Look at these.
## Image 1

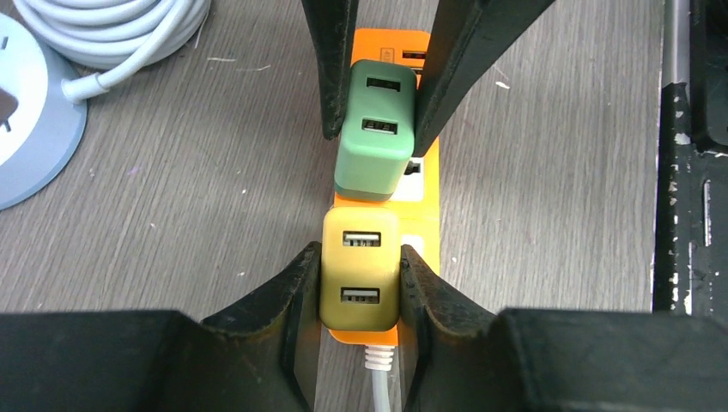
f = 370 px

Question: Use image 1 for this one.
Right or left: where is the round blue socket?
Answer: left

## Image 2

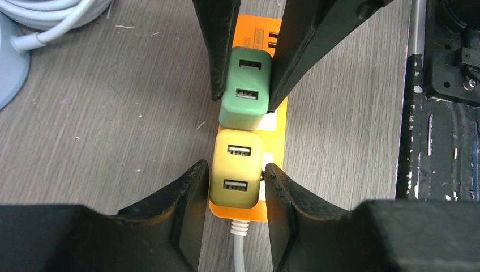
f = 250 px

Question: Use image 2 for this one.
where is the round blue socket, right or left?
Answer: left

